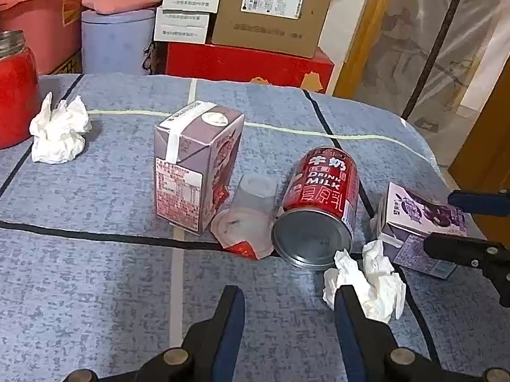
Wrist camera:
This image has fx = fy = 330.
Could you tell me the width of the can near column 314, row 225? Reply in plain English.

The physical width of the can near column 314, row 225 comes out to 4.7 cm.

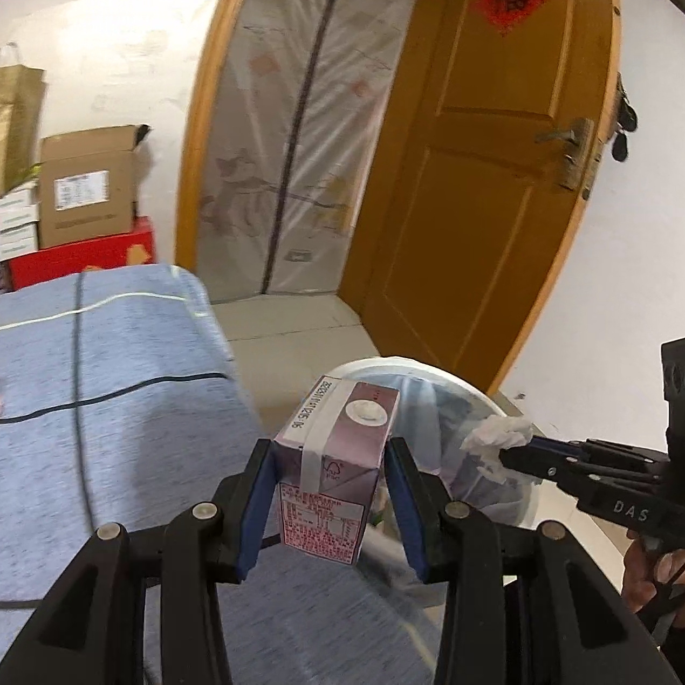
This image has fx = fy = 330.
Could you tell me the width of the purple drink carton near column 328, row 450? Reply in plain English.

The physical width of the purple drink carton near column 328, row 450 comes out to 3.6 cm.

